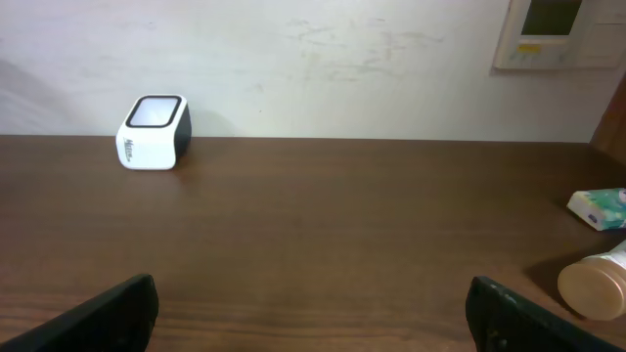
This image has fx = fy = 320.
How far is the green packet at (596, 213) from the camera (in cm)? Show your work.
Physical size ≈ 5.1 cm
Edges: (596, 190), (596, 229)
Size in pixels = 229 − 190 = 39 px
Distance from the camera = focal length × physical size / size in pixels = 320 × 5.1 / 39 = 41.8 cm
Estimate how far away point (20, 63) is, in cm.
56.3
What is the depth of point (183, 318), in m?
0.277
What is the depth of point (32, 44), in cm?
54.8
